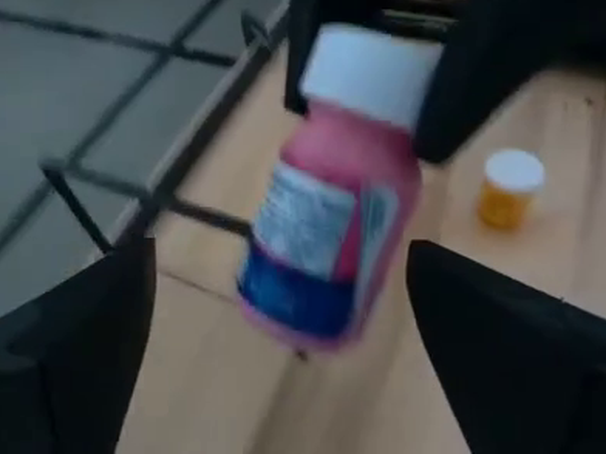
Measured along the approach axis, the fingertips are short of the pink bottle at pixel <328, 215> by 8mm.
